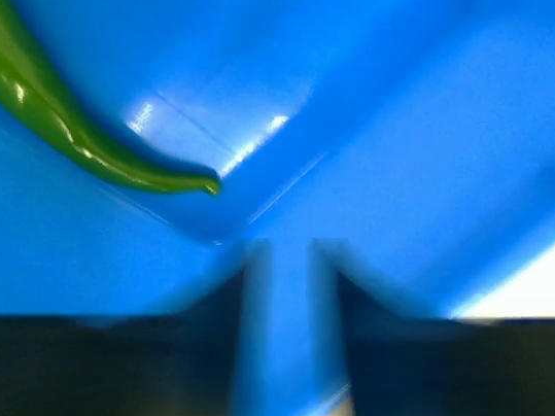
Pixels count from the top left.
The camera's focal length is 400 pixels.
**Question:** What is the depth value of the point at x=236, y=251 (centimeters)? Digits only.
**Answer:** 27.0

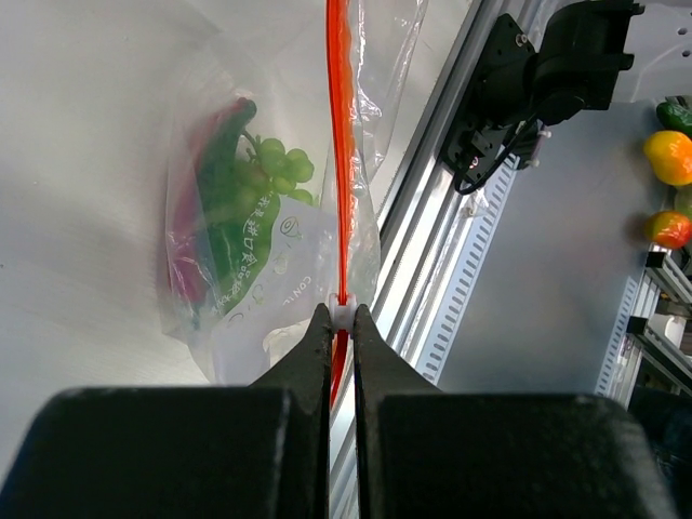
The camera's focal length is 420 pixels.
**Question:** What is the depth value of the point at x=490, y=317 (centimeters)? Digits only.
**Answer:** 50.8

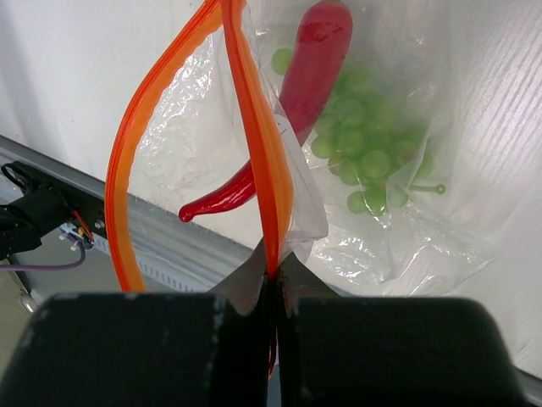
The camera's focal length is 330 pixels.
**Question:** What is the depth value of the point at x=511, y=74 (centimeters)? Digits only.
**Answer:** 21.2

